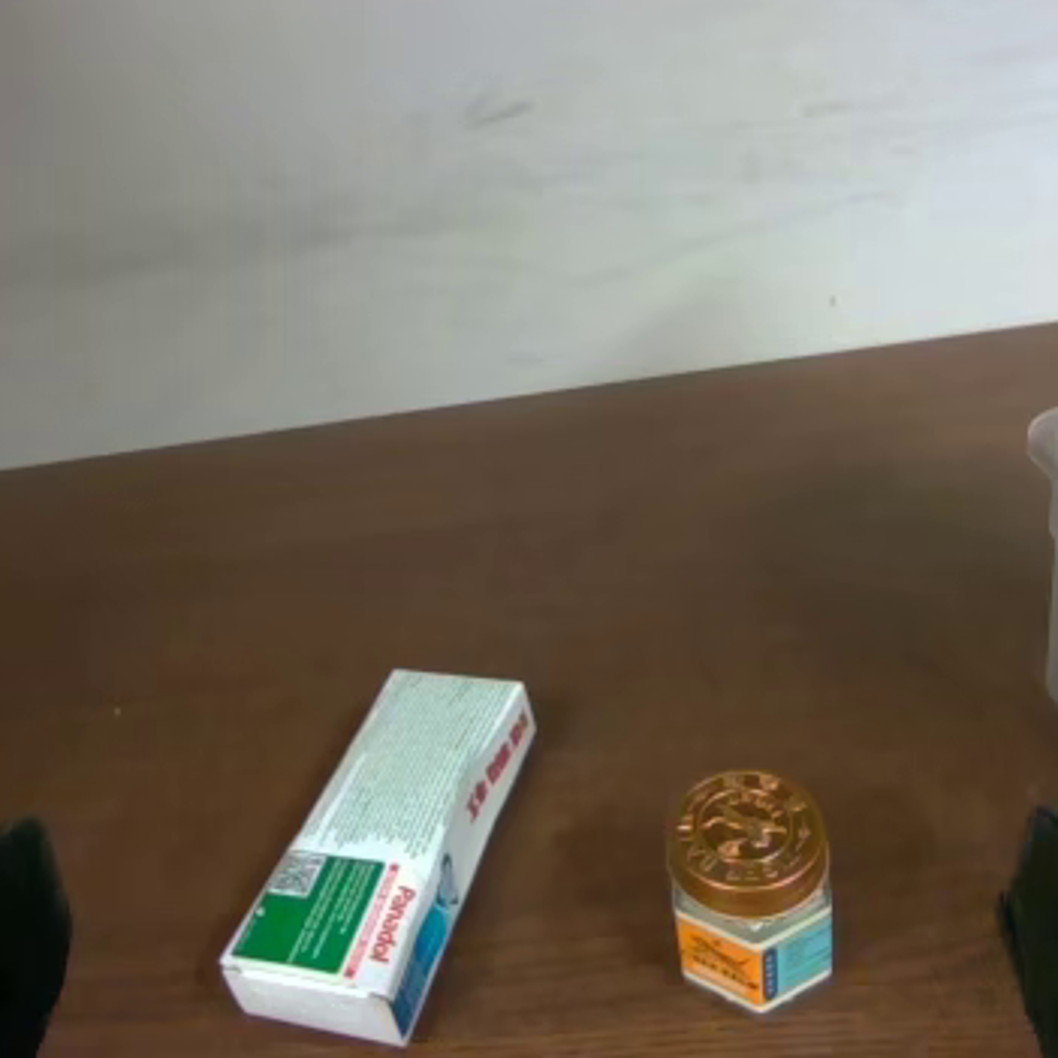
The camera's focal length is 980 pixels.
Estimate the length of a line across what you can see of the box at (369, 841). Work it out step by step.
Actual size ≈ 5.2 cm
Opposite edges: (310, 817), (471, 884)
Apparent size = √((471 - 310)² + (884 - 817)²) = 174 px
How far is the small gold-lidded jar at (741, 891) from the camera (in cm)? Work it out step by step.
Actual size ≈ 3.7 cm
Opposite edges: (672, 896), (826, 887)
Apparent size = √((826 - 672)² + (896 - 887)²) = 154 px
Distance = focal length × actual size / apparent size = 980 × 3.7 / 154 = 23.5 cm
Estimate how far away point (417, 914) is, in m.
0.26
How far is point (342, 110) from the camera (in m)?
0.55
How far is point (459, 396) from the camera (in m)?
0.63
